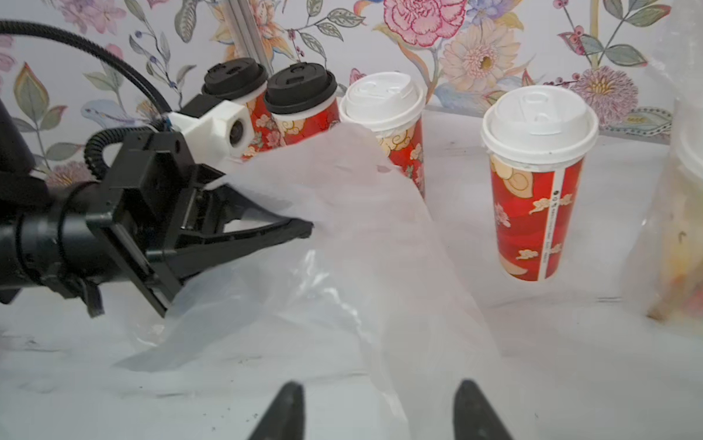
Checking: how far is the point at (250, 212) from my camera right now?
0.251 m.
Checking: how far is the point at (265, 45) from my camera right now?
0.913 m.
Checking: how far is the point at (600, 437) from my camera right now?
0.303 m.
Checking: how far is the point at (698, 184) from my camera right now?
0.248 m.
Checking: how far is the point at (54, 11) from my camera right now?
0.638 m.
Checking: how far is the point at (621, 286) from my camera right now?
0.375 m.
